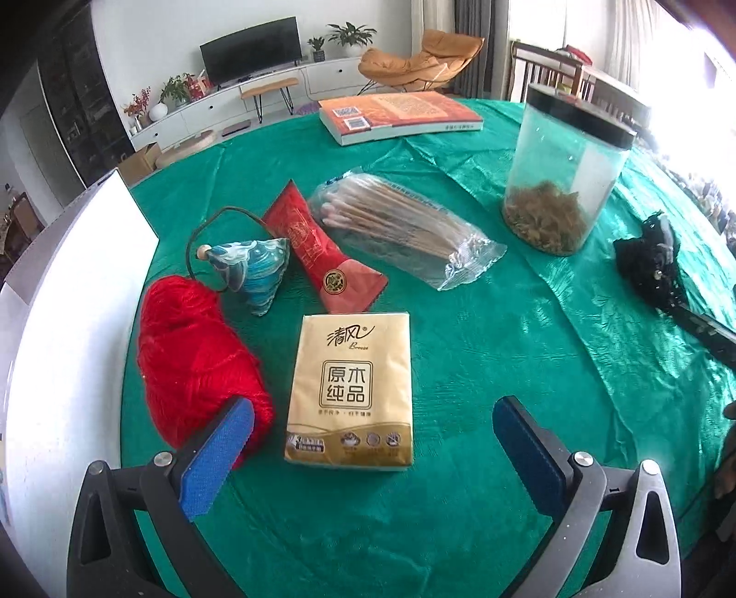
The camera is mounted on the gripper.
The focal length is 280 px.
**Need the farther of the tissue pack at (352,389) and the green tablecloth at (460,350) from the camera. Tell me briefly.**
The farther one is the green tablecloth.

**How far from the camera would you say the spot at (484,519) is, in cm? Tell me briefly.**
Estimated at 10.2cm.

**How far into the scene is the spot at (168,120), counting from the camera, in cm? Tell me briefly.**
Looks like 156.7cm.

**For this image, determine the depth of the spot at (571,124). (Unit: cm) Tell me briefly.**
Around 10.6cm.

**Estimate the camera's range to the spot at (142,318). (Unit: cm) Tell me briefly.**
About 11.3cm.

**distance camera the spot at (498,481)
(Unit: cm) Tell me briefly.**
Looks like 11.2cm.

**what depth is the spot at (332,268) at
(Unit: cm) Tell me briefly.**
The depth is 15.3cm.

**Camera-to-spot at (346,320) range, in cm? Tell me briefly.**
Somewhere near 13.7cm.

